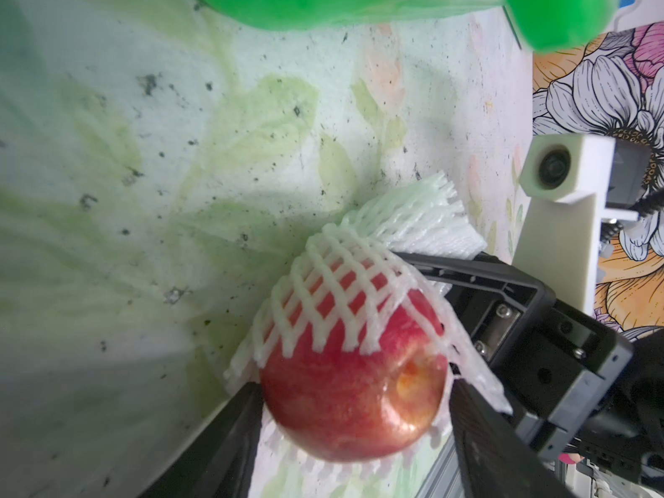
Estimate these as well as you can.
In this image, how far are the gripper's fingertips from the apple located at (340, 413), in centimetres? Reply in plain English.
2.0cm, roughly.
